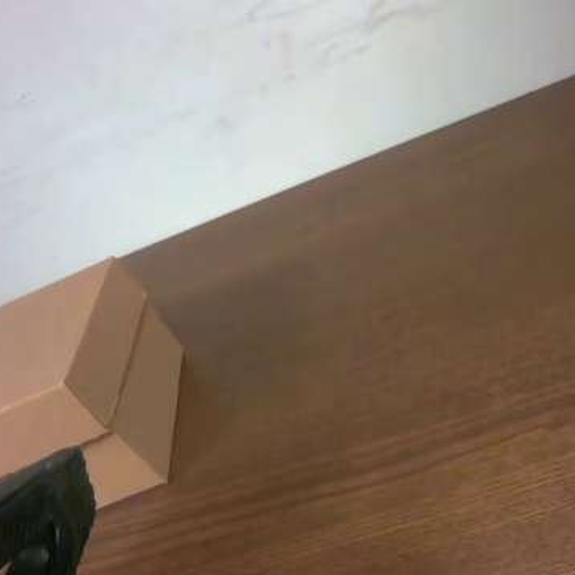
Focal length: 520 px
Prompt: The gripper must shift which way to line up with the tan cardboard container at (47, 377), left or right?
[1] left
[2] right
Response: [1]

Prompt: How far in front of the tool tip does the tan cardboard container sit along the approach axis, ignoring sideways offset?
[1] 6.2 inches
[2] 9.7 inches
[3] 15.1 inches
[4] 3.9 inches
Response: [1]

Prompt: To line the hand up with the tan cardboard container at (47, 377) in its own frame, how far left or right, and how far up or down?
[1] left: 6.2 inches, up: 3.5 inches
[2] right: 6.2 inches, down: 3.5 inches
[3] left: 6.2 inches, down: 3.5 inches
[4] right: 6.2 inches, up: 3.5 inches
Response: [3]

